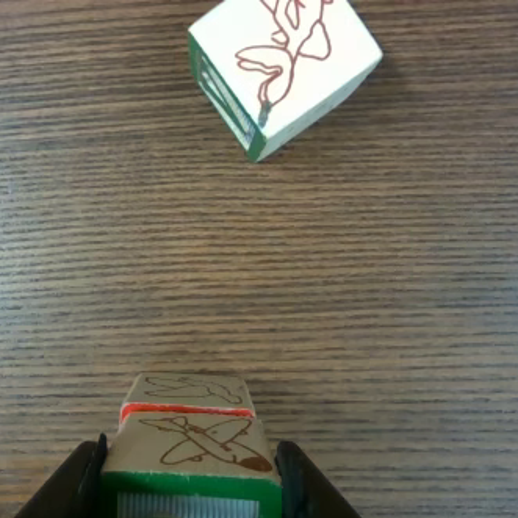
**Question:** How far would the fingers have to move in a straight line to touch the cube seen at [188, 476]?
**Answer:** 1.6 cm.

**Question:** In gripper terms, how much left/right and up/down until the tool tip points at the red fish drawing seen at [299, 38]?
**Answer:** Right 2.3 cm, up 7.3 cm.

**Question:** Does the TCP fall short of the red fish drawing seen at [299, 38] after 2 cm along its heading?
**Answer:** Yes.

